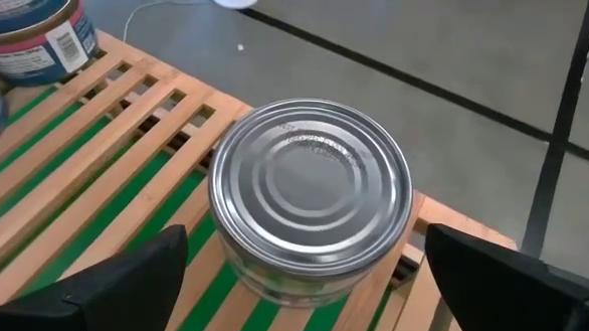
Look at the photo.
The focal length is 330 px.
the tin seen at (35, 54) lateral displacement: Left 17.2 centimeters
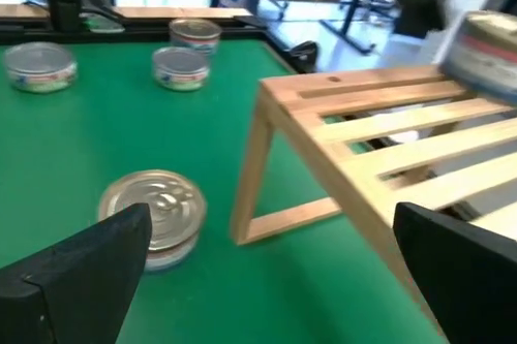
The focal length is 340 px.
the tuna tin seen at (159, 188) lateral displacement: Left 8.7 centimeters
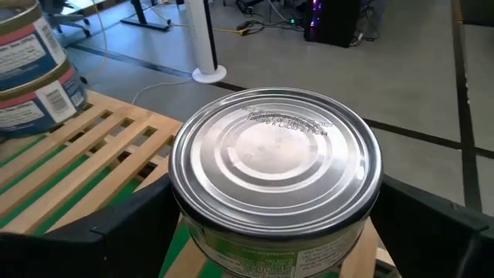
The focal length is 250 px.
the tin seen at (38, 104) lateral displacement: Left 17.8 centimeters
